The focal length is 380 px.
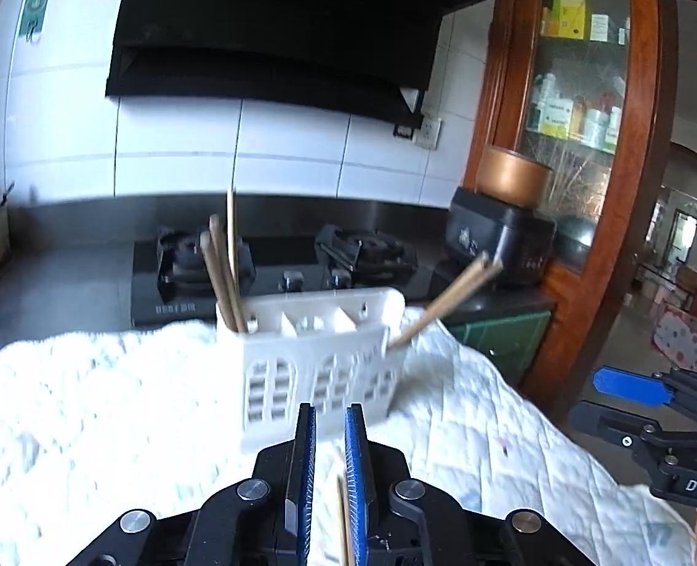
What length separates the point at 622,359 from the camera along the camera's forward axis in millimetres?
2577

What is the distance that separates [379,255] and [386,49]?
603 mm

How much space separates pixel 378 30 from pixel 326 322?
3.013ft

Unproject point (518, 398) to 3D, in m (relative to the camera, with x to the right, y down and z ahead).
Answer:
(0.255, 0.167, 0.508)

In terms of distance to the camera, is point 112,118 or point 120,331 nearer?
point 120,331

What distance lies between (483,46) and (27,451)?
5.369ft

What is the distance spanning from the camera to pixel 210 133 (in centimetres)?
91.1

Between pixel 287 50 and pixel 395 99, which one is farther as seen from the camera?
pixel 395 99

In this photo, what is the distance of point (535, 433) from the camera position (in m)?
0.437

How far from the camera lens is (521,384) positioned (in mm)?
1171

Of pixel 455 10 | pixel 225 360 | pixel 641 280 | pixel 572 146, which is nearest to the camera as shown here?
pixel 225 360

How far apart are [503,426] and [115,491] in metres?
0.458

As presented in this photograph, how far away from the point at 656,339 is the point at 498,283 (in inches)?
140.56

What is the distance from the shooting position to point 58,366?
37.9cm

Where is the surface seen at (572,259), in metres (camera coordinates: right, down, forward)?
(0.724, -0.090, 1.075)

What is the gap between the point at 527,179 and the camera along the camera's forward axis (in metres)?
0.938

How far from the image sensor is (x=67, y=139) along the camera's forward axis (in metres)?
0.719

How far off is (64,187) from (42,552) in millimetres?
902

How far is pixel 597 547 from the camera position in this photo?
0.267m

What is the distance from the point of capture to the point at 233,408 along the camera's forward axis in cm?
31.7

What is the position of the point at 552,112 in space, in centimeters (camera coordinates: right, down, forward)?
(70.3, -60.0, 108.0)

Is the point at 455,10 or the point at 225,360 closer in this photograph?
the point at 225,360

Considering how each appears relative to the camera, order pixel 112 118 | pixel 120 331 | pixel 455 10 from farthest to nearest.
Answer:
pixel 455 10 → pixel 112 118 → pixel 120 331
